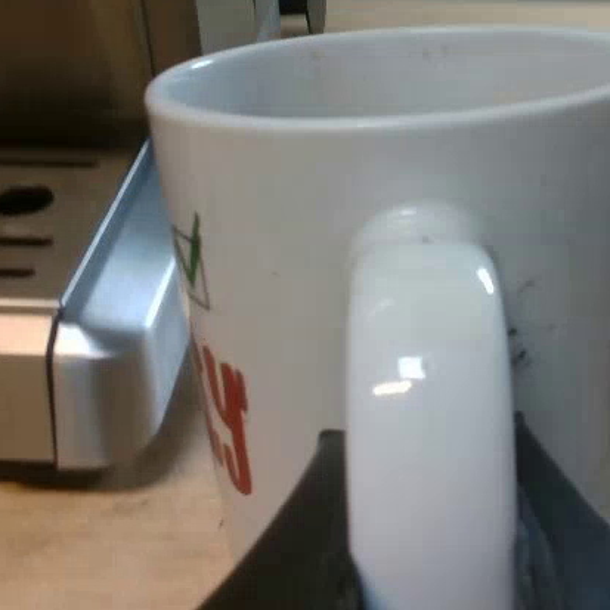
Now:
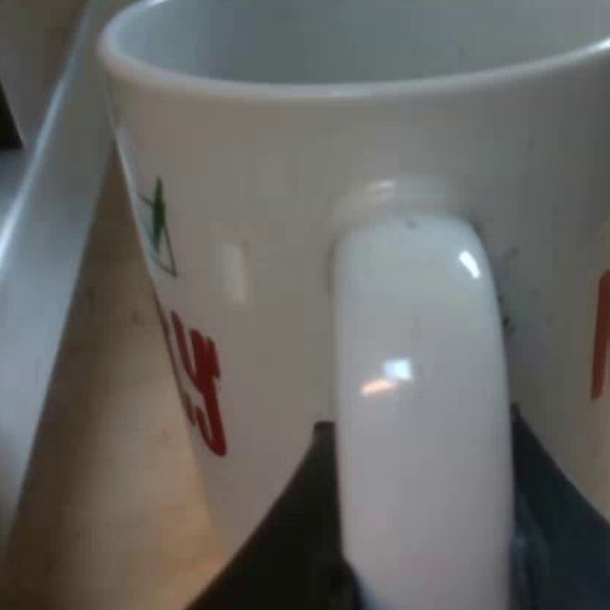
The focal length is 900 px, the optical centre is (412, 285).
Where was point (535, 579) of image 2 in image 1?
on the gripper
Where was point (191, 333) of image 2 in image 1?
moved
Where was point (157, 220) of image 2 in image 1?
moved
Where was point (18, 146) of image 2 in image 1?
hidden
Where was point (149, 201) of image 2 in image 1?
moved
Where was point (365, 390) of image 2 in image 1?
moved
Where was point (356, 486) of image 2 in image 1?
moved
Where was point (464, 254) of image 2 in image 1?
moved
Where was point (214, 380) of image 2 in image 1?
moved
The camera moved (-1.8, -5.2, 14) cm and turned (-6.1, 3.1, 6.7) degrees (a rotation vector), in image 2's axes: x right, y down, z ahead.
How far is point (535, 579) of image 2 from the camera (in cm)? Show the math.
Same point in image 1: it moves with the camera, so can't triangulate
Estimated depth ≈ 7.9 cm
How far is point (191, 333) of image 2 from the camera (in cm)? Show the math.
Same point in image 1: it moved, so can't triangulate
Estimated depth ≈ 13.6 cm
